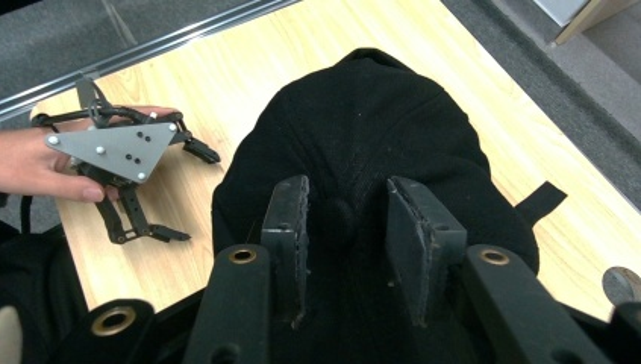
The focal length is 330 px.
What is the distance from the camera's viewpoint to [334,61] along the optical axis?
462 mm

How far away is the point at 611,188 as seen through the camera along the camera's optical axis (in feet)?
1.342

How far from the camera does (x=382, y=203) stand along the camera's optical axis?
0.104 m

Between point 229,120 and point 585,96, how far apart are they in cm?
131.7

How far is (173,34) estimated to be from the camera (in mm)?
1194

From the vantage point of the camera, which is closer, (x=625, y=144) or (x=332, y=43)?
(x=332, y=43)

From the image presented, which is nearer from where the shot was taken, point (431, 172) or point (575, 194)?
point (431, 172)

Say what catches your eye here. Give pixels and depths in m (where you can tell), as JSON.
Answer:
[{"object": "grey three-cornered plate", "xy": [115, 152], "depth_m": 0.256}, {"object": "short black strap", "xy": [541, 200]}]

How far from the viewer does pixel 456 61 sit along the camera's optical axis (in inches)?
18.53

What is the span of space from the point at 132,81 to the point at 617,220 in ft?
2.086

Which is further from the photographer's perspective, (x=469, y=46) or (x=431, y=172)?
(x=469, y=46)

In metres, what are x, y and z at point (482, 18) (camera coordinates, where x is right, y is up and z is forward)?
(0.638, 0.641, 1.288)

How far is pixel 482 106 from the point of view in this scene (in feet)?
1.459

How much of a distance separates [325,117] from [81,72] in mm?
1359

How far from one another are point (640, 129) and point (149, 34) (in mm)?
1764

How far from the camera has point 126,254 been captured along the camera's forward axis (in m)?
0.354

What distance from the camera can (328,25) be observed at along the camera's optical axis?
0.486m

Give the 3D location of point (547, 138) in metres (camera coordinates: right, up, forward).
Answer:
(0.299, 0.057, 0.431)
